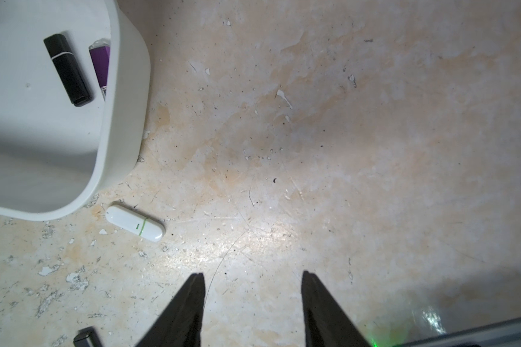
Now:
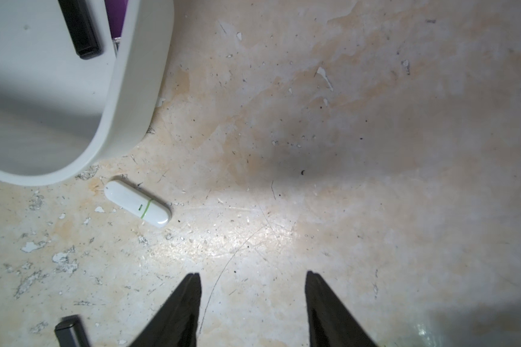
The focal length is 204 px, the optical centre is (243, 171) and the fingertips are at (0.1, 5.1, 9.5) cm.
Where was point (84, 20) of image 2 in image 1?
[76, 74]
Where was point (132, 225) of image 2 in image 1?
[132, 242]
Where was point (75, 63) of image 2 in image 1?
[70, 111]
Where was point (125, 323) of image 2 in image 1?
[134, 329]
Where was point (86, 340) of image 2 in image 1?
out of view
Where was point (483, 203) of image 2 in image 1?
[434, 189]
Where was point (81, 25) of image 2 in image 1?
[73, 79]
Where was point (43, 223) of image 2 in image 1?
[55, 249]
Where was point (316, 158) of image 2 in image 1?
[285, 167]
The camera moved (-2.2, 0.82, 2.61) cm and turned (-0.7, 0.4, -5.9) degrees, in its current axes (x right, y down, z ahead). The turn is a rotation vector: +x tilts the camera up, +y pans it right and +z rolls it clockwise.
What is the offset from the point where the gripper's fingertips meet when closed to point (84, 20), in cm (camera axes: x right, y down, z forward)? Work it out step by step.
Same point in image 1: (76, 74)
Lens distortion: small
Without the rotation = (76, 74) rotated by (0.7, -0.4, 5.9) degrees = (84, 53)
Disparity in y = 53 - 20 = 33 px
Pixels from centre = 53 - 171 = -118 px
Depth = (focal length * move down - pixels from centre * move ahead) / disparity = (204 * 0.82 - (-118) * 2.61) / 33 = (167.28 - (-307.98)) / 33 = 475.26 / 33 = 14.4 cm
Right of the camera: about -11.3 cm
Down from the camera: about -10.0 cm
From the fingertips = (right, down, depth) - fingertips = (-11.3, -10.0, 14.4) - (0.1, 5.1, 9.5) = (-11.4, -15.1, 4.9) cm
Between the fingers? no
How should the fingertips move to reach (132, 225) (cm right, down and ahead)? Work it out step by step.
Same point in image 1: (132, 242)
Lens distortion: small
Without the rotation = (132, 242) rotated by (0.7, -0.4, 5.9) degrees = (124, 228)
Disparity in x = 124 - 132 = -8 px, too small to triangulate
Depth by eye: about 18.0 cm
Right of the camera: about -9.8 cm
Down from the camera: about 4.5 cm
From the fingertips = (right, down, depth) - fingertips = (-9.8, 4.5, 18.0) - (0.1, 5.1, 9.5) = (-9.9, -0.6, 8.5) cm
Between the fingers? no
